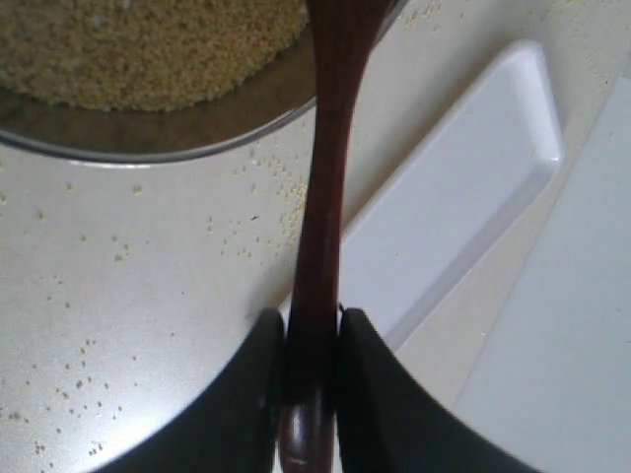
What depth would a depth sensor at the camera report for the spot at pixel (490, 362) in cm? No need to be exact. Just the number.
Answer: 66
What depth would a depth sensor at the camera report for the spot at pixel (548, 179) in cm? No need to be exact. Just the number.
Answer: 42
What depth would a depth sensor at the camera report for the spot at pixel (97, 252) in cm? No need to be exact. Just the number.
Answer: 20
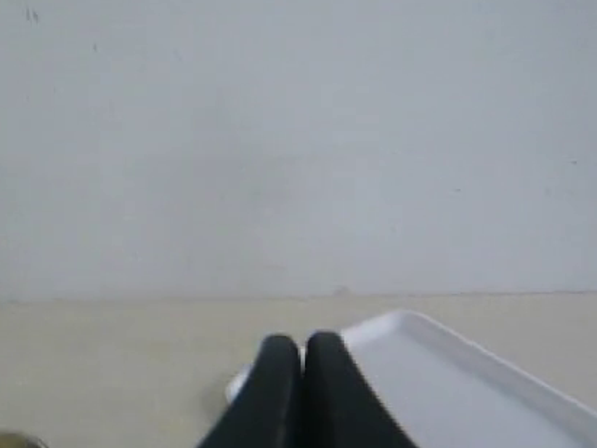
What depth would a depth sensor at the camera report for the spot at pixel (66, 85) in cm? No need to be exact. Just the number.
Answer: 72
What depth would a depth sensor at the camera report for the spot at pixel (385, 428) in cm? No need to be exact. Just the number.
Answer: 9
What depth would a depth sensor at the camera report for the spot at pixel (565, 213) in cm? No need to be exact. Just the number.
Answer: 64
